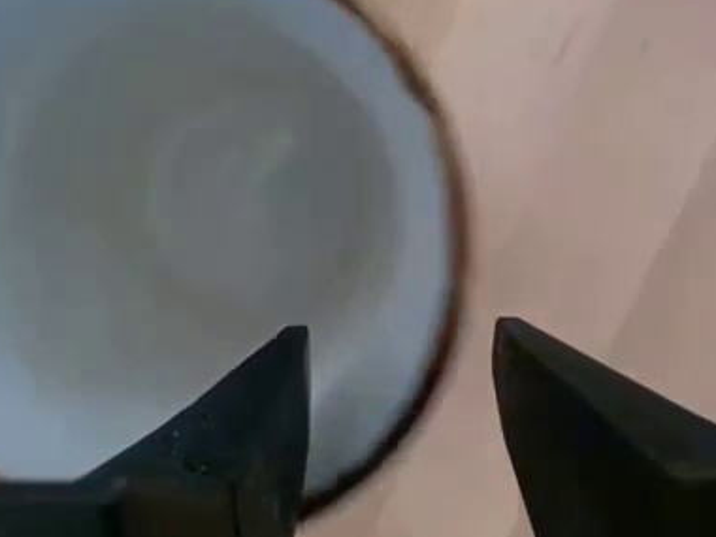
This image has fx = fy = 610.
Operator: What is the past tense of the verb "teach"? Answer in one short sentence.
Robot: The past tense of "teach" is "taught".
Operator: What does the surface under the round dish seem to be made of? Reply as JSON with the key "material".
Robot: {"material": "wood"}
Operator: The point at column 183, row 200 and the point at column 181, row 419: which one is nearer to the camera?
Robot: The point at column 181, row 419 is closest.
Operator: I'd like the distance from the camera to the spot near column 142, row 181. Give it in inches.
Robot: The spot near column 142, row 181 sits about 7.7 inches away.
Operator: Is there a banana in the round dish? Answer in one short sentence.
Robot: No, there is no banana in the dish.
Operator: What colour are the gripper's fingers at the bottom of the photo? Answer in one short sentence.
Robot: The gripper's fingers are black.
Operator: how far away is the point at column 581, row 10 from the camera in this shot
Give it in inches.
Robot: That's 7.5 inches.
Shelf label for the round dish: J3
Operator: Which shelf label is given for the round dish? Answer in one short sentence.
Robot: The shelf label for the round dish is J3.
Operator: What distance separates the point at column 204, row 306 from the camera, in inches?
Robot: About 8.0 inches.
